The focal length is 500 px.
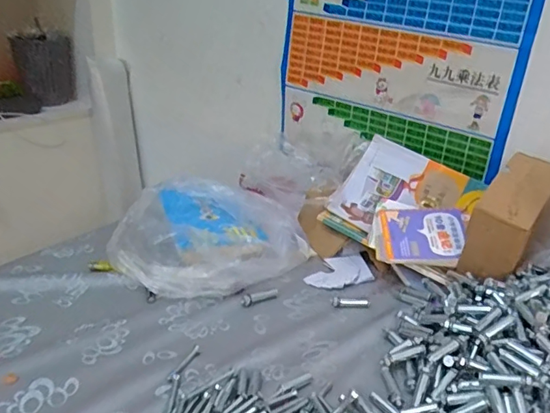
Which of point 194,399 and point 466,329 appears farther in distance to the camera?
point 466,329

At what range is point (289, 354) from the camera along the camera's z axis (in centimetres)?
59.9

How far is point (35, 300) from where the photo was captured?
686 mm

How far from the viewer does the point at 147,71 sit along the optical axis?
1453mm

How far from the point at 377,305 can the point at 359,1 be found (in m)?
0.541

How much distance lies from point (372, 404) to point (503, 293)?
22.1 cm

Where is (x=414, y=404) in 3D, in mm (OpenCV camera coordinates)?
(147, 207, 520)

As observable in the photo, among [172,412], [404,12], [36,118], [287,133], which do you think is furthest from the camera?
[36,118]

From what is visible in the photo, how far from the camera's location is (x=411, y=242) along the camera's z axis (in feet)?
2.349

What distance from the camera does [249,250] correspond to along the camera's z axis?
77.9cm

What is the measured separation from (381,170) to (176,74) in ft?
2.575

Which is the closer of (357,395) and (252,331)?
(357,395)

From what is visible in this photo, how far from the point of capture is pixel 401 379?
1.829 feet

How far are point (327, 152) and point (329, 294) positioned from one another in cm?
38.5

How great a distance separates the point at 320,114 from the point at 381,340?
53.1 centimetres

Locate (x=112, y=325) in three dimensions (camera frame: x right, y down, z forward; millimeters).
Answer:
(-202, 148, 637)

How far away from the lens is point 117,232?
2.414 ft

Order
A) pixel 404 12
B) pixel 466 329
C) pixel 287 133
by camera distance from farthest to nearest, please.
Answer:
pixel 287 133
pixel 404 12
pixel 466 329

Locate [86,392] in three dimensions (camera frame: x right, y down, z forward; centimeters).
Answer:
(-19.9, 19.6, 54.3)

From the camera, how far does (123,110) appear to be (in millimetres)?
1470

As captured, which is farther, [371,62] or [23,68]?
[23,68]

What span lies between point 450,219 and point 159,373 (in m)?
0.463

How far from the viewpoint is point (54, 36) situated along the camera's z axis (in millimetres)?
1402
